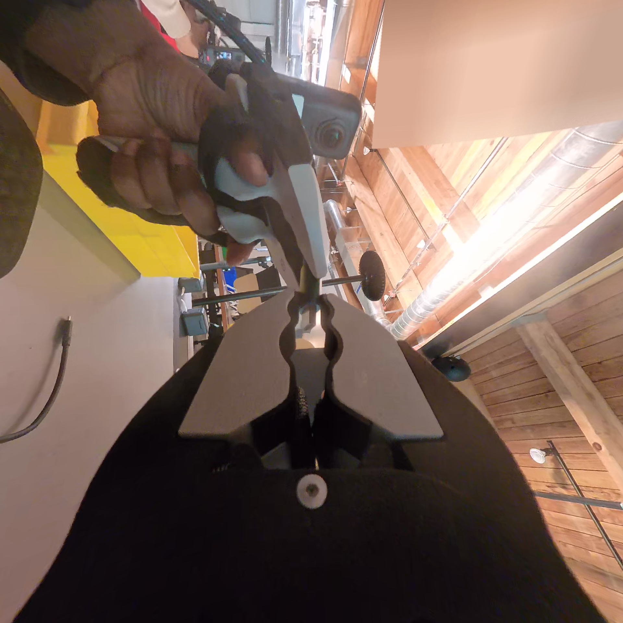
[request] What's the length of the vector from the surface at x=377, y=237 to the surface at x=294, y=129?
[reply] 4464 mm
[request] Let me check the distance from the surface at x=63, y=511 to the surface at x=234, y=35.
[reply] 400 mm
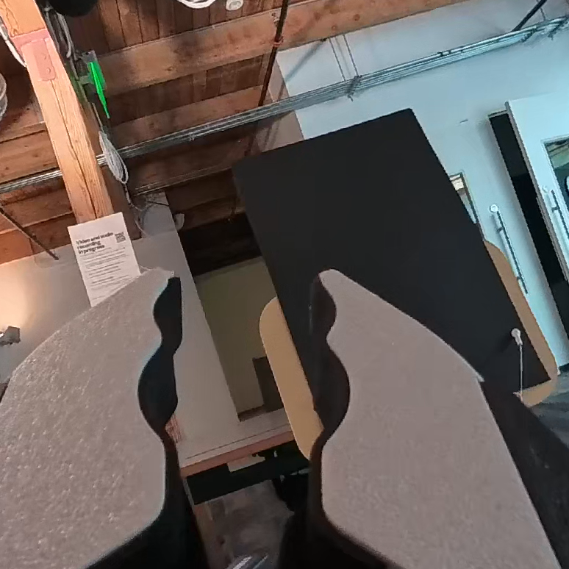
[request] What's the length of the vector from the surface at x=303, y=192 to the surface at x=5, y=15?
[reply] 2582 mm
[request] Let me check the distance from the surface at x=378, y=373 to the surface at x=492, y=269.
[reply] 755 mm
